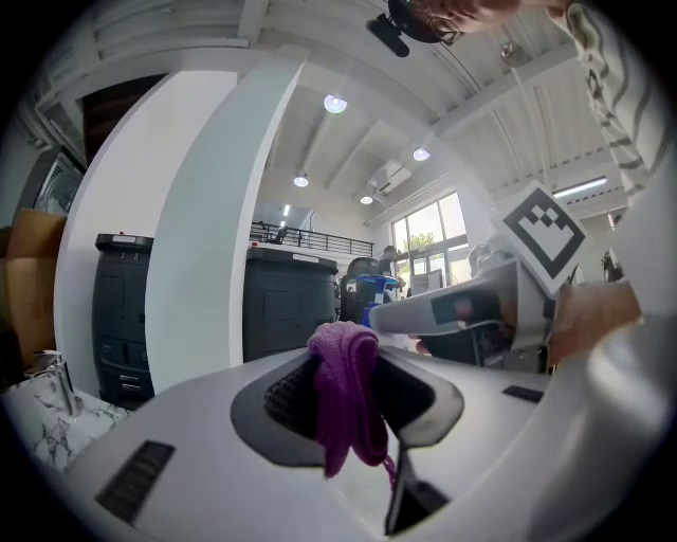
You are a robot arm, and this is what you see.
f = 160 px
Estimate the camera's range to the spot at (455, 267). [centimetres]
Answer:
The depth is 433.4 cm.
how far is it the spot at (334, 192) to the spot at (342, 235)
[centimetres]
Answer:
Straight line: 189.9 cm.
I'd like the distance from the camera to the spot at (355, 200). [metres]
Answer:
Roughly 6.679 m from the viewpoint.
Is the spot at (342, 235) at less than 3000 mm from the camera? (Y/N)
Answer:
N.
